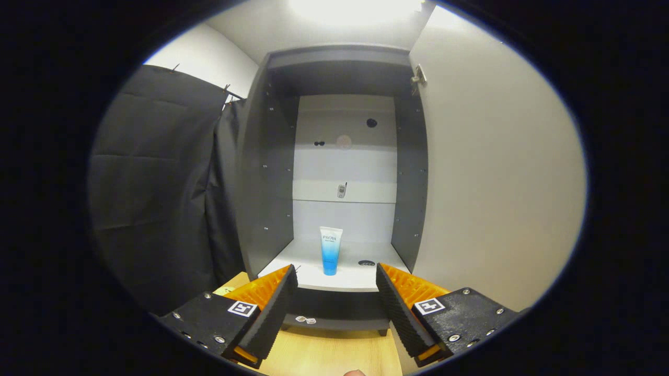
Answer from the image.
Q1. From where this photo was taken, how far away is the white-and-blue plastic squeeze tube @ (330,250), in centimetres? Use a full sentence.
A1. The z-distance from the camera to the white-and-blue plastic squeeze tube @ (330,250) is 34.2 centimetres.

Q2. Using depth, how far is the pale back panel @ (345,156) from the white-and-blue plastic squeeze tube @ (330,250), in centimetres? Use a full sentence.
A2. A straight line from the pale back panel @ (345,156) to the white-and-blue plastic squeeze tube @ (330,250) would be 35.1 centimetres long.

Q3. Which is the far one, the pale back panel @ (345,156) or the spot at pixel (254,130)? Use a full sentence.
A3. In terms of distance to the camera, between the pale back panel @ (345,156) and the spot at pixel (254,130) the larger belongs to the pale back panel @ (345,156).

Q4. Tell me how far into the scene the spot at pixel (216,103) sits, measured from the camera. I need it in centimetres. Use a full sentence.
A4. Measured from the camera, the spot at pixel (216,103) is 75.8 centimetres away.

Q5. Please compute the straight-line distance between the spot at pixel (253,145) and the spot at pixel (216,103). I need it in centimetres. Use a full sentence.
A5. Measured in 3D, the distance from the spot at pixel (253,145) to the spot at pixel (216,103) is 97.6 centimetres.

